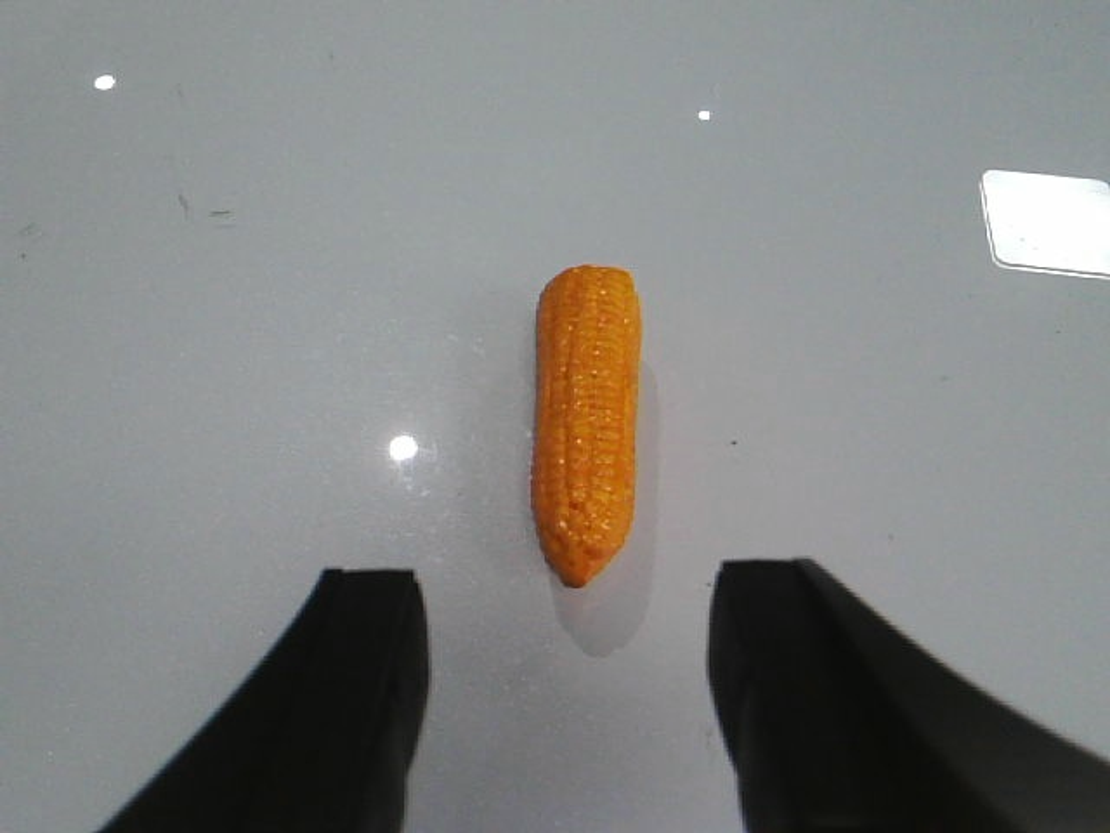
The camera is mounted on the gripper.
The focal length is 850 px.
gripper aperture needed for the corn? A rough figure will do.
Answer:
around 37 mm
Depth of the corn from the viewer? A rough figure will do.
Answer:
around 336 mm
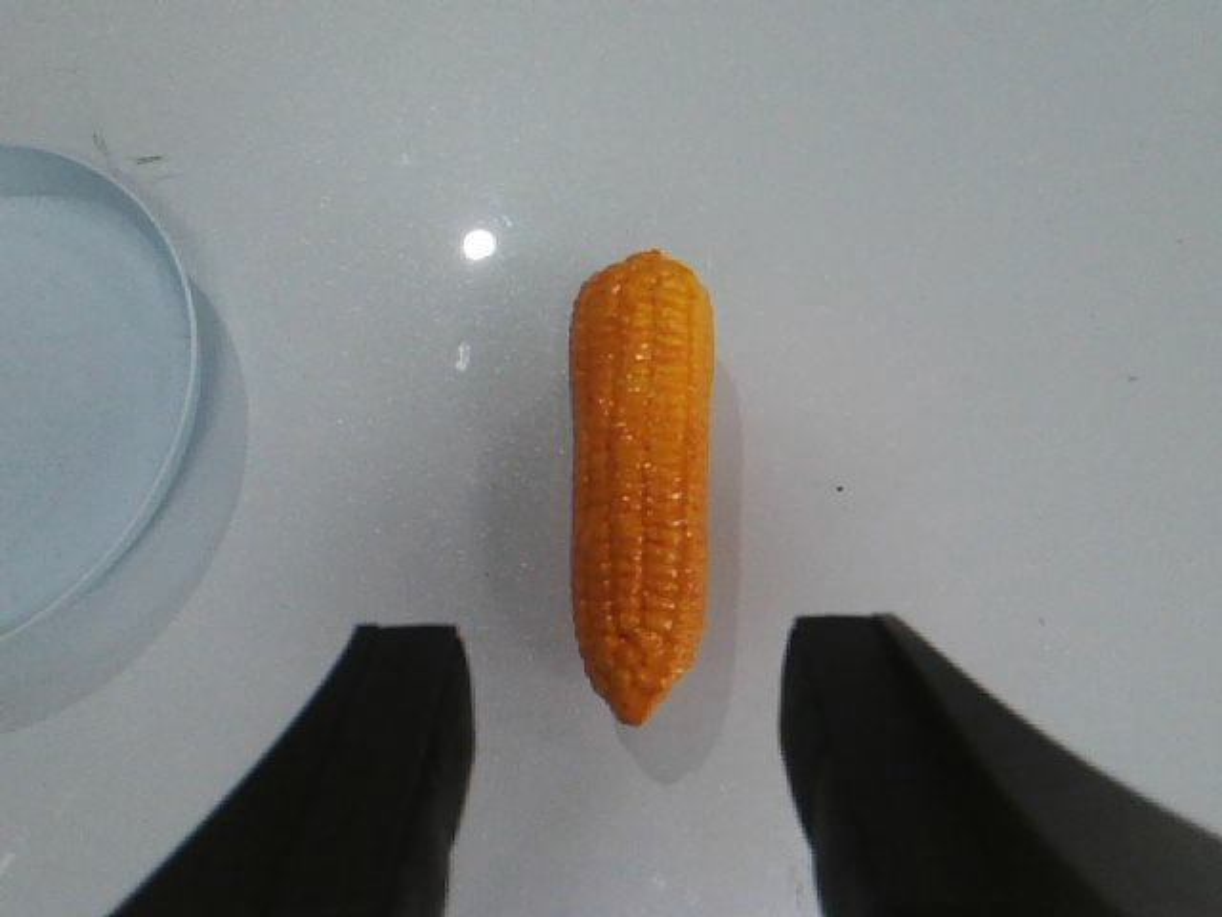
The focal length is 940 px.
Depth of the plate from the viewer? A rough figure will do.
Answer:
around 330 mm
